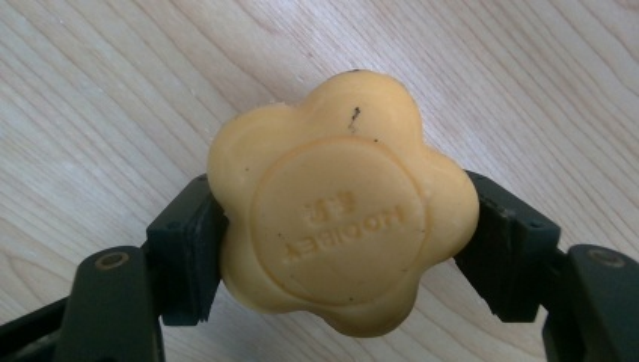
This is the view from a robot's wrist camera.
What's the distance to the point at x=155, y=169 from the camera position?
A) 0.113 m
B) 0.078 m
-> A
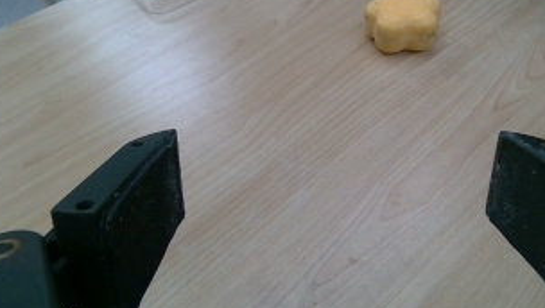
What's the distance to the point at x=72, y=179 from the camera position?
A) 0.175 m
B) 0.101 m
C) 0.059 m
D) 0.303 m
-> D
